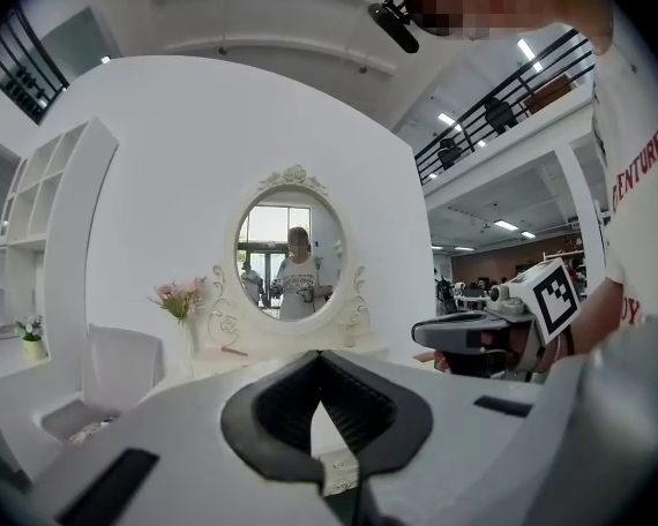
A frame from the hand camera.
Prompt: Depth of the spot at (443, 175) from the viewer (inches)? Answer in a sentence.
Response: The camera sees the spot at (443, 175) at a depth of 108.1 in.

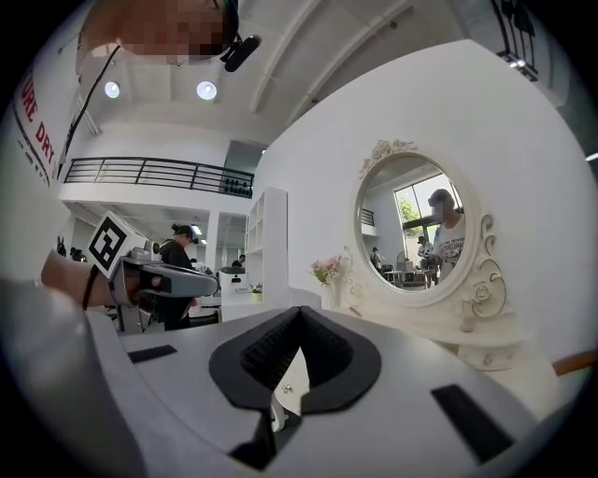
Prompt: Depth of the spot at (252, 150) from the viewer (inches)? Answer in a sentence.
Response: The camera sees the spot at (252, 150) at a depth of 175.0 in.

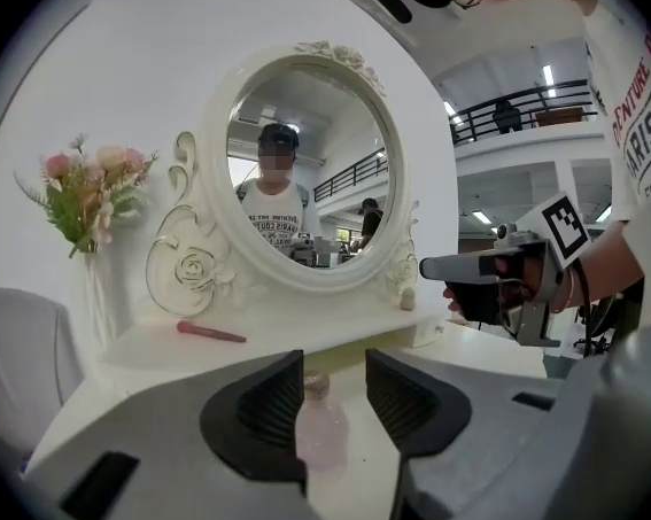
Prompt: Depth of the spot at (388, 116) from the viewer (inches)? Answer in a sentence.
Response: The camera sees the spot at (388, 116) at a depth of 17.5 in.

